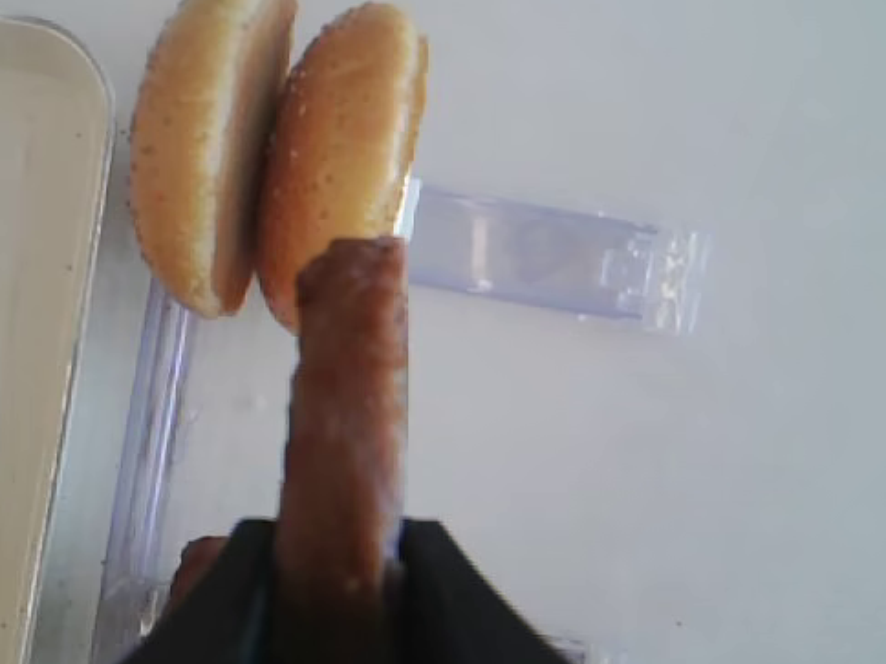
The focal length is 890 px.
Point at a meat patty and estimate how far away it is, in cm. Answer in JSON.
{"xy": [341, 536], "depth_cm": 9.7}
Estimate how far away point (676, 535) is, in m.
0.310
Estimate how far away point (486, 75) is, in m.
0.298
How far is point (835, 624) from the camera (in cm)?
31.5
